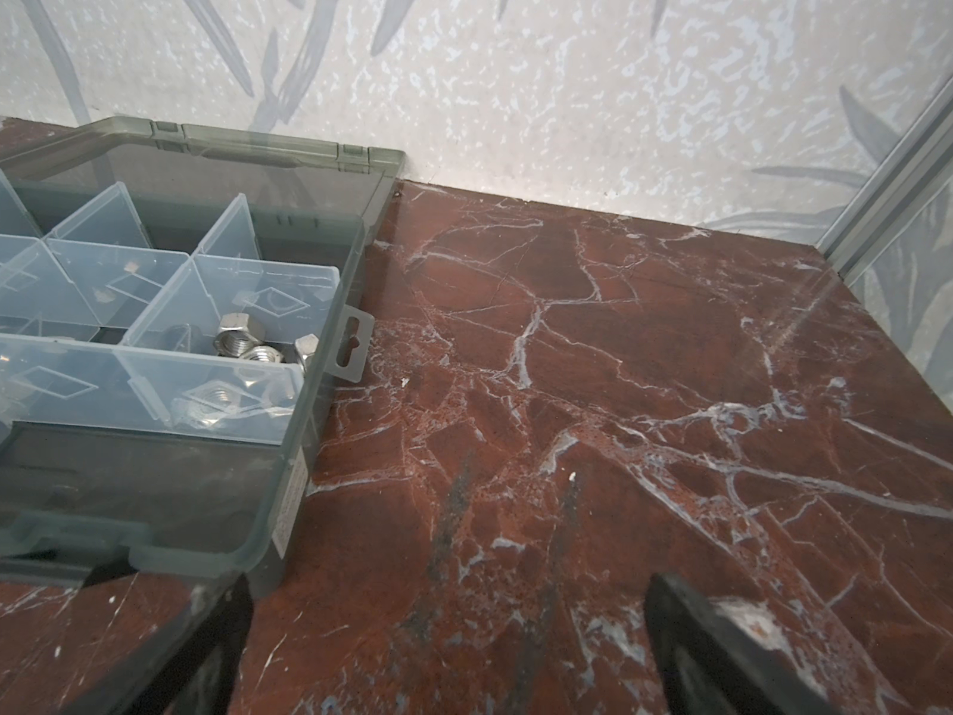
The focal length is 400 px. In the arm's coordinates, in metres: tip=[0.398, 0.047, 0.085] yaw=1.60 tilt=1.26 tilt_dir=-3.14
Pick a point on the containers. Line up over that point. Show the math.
Containers: pixel (232, 229)
Going straight down, the gripper lands at: (422, 664)
Offset right in the picture ≈ -0.115 m
Offset up in the picture ≈ 0.182 m
Picture right, in the arm's axes = (cos(yaw), sin(yaw)) = (cos(1.60), sin(1.60)) = (-0.029, 1.000)
Picture up, in the arm's axes = (-sin(yaw), cos(yaw)) = (-1.000, -0.029)
Move = offset right · picture right + offset up · picture up = -0.115 · (-0.029, 1.000) + 0.182 · (-1.000, -0.029) = (-0.179, -0.120) m
Goal = tip + move = (0.398, 0.047) + (-0.179, -0.120) = (0.219, -0.073) m
Distance to move = √((-0.179)² + (-0.120)²) = 0.216 m
Already lined up (within 0.02 m)? 0.216 ≥ 0.02, so no
